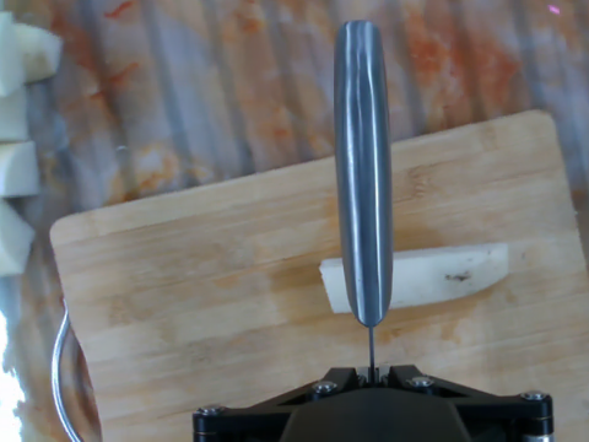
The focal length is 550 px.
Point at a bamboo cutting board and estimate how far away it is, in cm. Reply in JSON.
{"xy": [207, 327], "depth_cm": 36.3}
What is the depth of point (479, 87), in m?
0.372
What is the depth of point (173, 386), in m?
0.365
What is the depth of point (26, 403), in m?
0.385
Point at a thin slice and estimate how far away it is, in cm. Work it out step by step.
Location: (9, 160)
Edge pixels: (9, 144), (9, 197)
Size in the image = 197 - 144 = 53 px
Actual size ≈ 3.5 cm
Depth = focal length · actual size / size in the image = 550 · 3.5 / 53 = 36.3 cm
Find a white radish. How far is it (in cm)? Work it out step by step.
Location: (6, 231)
Edge pixels: (7, 204), (7, 275)
Size in the image = 275 - 204 = 71 px
Actual size ≈ 4.6 cm
Depth = focal length · actual size / size in the image = 550 · 4.6 / 71 = 35.6 cm
